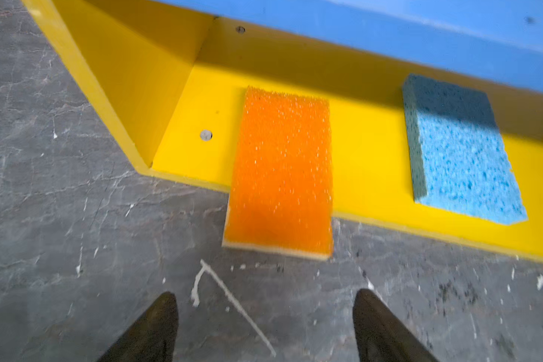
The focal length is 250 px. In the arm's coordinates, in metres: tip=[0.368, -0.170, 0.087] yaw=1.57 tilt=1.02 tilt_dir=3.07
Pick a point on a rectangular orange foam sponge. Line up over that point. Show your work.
Rectangular orange foam sponge: pixel (279, 208)
Spot straight below the gripper: (249, 319)
Gap right in the picture ≈ 0.015 m
Gap up in the picture ≈ 0.056 m
Picture right, in the arm's axes = (cos(yaw), sin(yaw)) = (cos(1.57), sin(1.57)) = (0.001, 1.000)
Picture up, in the arm's axes = (-sin(yaw), cos(yaw)) = (-1.000, 0.001)
Move = gap right × picture right + gap up × picture up = 0.015 × (0.001, 1.000) + 0.056 × (-1.000, 0.001) = (-0.056, 0.015) m
Target = tip + move = (0.368, -0.170) + (-0.056, 0.015) = (0.312, -0.155) m
Length of the move = √((-0.056)² + 0.015²) = 0.058 m
Lined up already (within 0.02 m)? 0.058 ≥ 0.02, so no
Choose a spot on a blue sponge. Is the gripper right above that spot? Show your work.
Blue sponge: pixel (464, 180)
Spot straight below the gripper: (249, 319)
Gap right in the picture ≈ 0.157 m
Gap up in the picture ≈ 0.084 m
Picture right, in the arm's axes = (cos(yaw), sin(yaw)) = (cos(1.57), sin(1.57)) = (0.001, 1.000)
Picture up, in the arm's axes = (-sin(yaw), cos(yaw)) = (-1.000, 0.001)
Move = gap right × picture right + gap up × picture up = 0.157 × (0.001, 1.000) + 0.084 × (-1.000, 0.001) = (-0.084, 0.157) m
Target = tip + move = (0.368, -0.170) + (-0.084, 0.157) = (0.284, -0.013) m
Length of the move = √((-0.084)² + 0.157²) = 0.178 m
Lined up (within 0.02 m)? 0.178 ≥ 0.02, so no
